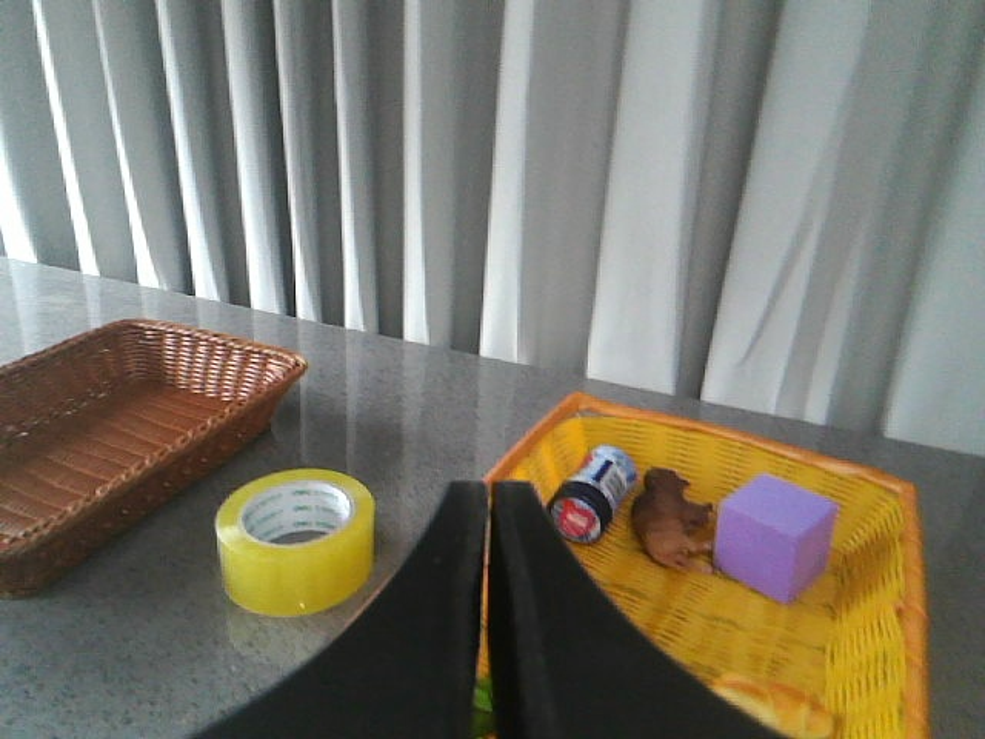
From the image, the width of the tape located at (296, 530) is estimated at eleven centimetres.
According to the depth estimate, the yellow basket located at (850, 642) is fifty centimetres from the camera.
